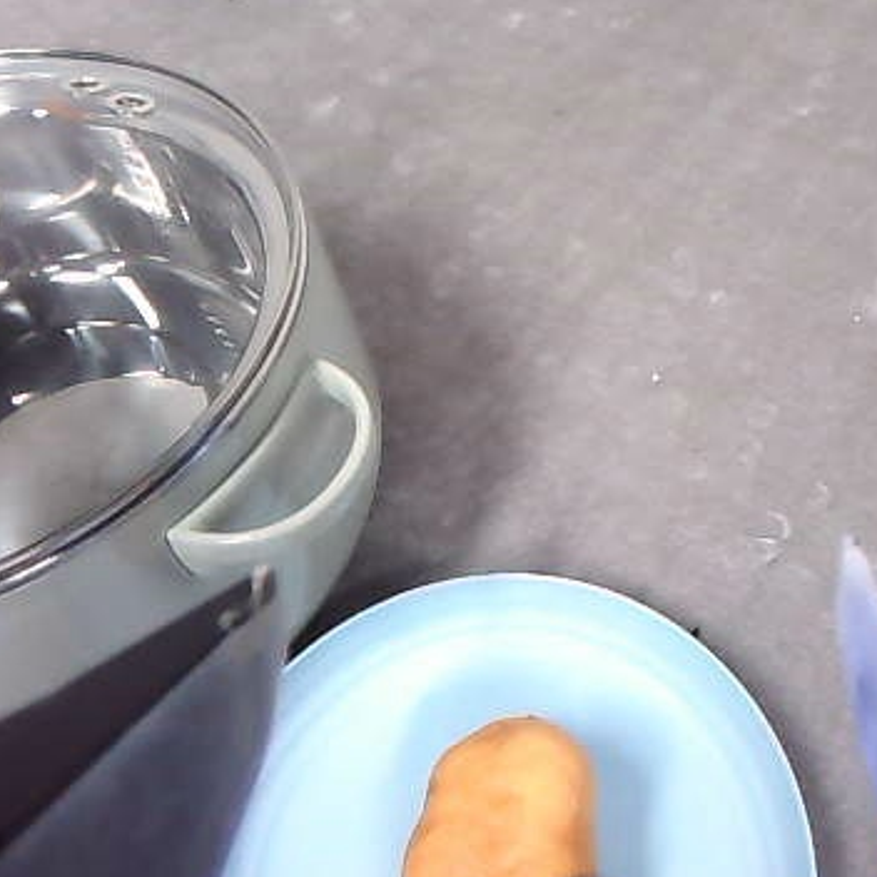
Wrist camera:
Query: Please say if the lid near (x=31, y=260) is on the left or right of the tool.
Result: Left.
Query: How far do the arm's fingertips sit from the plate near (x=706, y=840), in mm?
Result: Roughly 59 mm.
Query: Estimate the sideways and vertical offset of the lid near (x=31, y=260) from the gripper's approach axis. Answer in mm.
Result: Left 212 mm; down 44 mm.
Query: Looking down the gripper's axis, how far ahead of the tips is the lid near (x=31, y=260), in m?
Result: Roughly 0.320 m.
